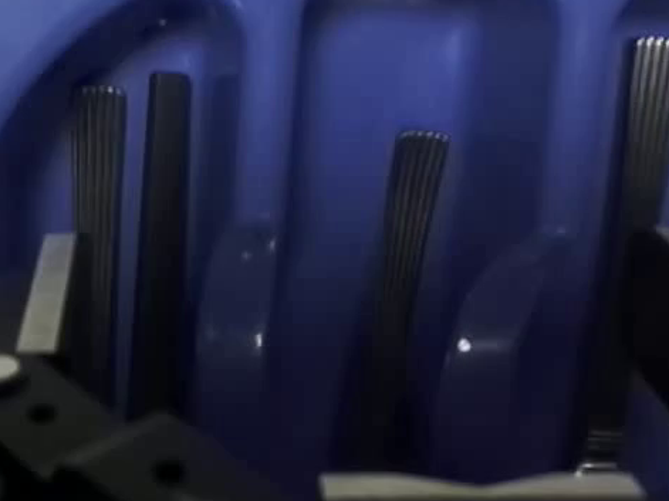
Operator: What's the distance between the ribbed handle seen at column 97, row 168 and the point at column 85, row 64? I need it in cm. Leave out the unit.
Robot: 2.9
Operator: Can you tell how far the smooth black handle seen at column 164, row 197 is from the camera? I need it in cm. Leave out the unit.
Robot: 24.5
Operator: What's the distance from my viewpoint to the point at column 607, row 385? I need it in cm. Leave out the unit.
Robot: 28.7
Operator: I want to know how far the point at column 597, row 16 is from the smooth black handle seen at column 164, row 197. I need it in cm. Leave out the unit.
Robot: 11.0
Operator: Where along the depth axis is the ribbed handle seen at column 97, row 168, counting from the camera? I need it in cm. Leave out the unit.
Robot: 24.2
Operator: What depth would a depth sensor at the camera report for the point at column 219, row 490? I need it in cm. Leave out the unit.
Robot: 9.0
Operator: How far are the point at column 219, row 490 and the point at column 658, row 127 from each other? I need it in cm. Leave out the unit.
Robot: 20.9
